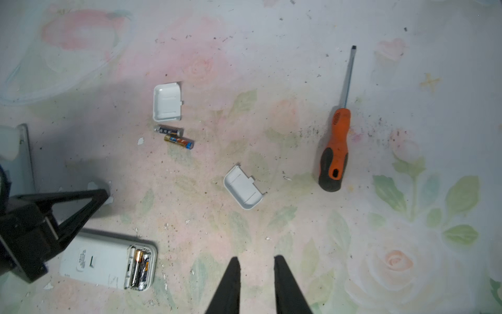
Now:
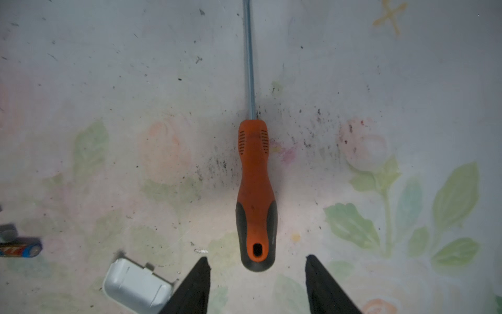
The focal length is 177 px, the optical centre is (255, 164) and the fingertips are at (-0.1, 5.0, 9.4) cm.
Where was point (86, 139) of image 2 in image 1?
[244, 97]
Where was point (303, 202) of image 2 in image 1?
[360, 167]
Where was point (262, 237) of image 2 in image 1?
[340, 167]
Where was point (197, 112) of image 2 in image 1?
[310, 100]
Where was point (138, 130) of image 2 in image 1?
[274, 100]
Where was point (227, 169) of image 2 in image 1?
[318, 135]
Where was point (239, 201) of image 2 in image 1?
[328, 146]
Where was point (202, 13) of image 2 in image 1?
[327, 56]
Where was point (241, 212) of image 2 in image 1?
[328, 152]
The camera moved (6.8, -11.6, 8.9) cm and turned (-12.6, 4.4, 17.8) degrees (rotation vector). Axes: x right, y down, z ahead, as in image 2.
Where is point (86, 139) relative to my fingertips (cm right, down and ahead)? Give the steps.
Same point in image 1: (244, 97)
Lens distortion: small
Corrected for the turn = (244, 97) rotated by (12.6, -4.4, -17.8) degrees = (199, 57)
Shift in x = 199 − 86 = 113 px
Pixels from centre = 199 − 255 = -56 px
Depth = (focal length × move right − pixels from centre × move ahead) ÷ shift = (177 × 6.8 − (-56) × 8.9) ÷ 113 = (1203.6 − (-498.4)) ÷ 113 = 1702 ÷ 113 = 15.1 cm
Right of the camera = (x − centre x) × depth ÷ focal length = (86 − 255) × 15.1 ÷ 177 = -14.4 cm
Down from the camera = (y − centre y) × depth ÷ focal length = (139 − 164) × 15.1 ÷ 177 = -2.1 cm
Offset = (right, down, depth) − fingertips = (-14.4, -2.1, 15.1) − (-0.1, 5.0, 9.4) = (-14.3, -7.1, 5.7) cm
Is that point where the fingertips would close? no
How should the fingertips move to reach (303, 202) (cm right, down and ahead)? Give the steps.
Same point in image 1: (360, 167)
Lens distortion: small
Corrected for the turn = (360, 167) rotated by (12.6, -4.4, -17.8) degrees = (336, 98)
Shift in y = 98 − 202 = -104 px
Pixels from centre = 98 − 164 = -66 px
Depth = (focal length × move down − pixels from centre × move ahead) ÷ shift = (177 × (-11.6) − (-66) × 8.9) ÷ (-104) = (-2053.2 − (-587.4)) ÷ (-104) = -1465.8 ÷ (-104) = 14.1 cm
Right of the camera ≈ 3.8 cm
Down from the camera ≈ 2.8 cm
Offset = (right, down, depth) − fingertips = (3.8, 2.8, 14.1) − (-0.1, 5.0, 9.4) = (3.9, -2.2, 4.7) cm
Is that point where the fingertips would close? no
